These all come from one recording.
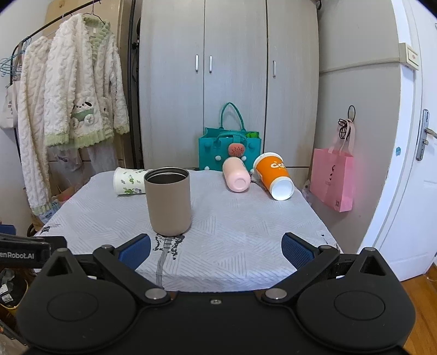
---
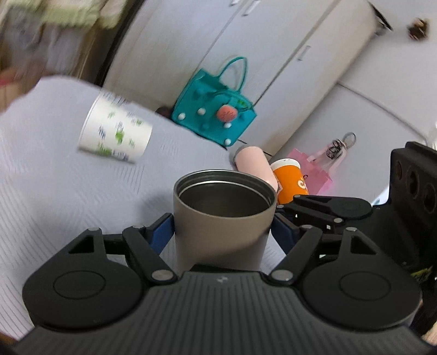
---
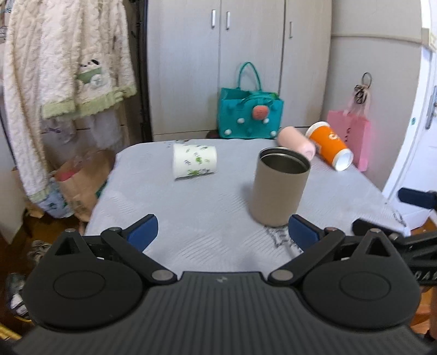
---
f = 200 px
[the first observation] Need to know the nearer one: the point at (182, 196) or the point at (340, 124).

point at (182, 196)

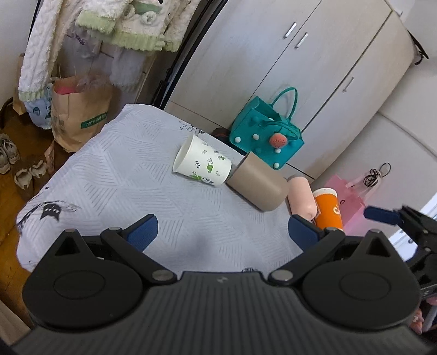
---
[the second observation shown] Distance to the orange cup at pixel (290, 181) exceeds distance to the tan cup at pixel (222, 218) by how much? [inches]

11.9

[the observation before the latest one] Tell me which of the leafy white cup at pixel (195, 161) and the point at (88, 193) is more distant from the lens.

point at (88, 193)

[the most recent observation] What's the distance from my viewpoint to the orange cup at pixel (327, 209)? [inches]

18.1

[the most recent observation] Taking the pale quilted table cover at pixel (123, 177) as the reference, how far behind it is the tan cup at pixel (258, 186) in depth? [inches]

3.8

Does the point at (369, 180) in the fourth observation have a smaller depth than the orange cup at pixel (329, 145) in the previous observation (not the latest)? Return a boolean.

false

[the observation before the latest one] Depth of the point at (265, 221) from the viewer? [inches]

11.6

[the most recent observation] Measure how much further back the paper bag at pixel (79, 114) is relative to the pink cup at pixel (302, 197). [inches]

11.8

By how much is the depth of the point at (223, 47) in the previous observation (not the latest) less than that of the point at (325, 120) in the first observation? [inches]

7.1

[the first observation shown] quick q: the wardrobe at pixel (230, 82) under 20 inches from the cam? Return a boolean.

false

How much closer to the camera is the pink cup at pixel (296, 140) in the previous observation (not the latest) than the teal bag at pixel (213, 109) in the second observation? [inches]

11.2

